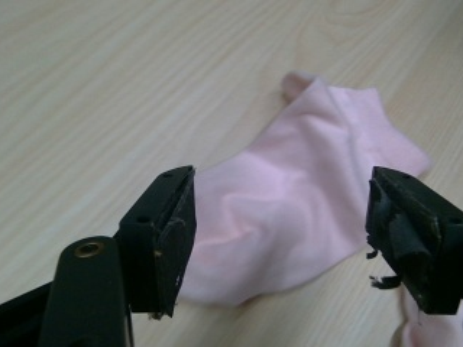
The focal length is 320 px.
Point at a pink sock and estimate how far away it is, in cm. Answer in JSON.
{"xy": [282, 197], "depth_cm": 17.0}
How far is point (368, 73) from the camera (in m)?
0.21
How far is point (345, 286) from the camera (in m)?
0.15
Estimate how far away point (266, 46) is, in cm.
21.8
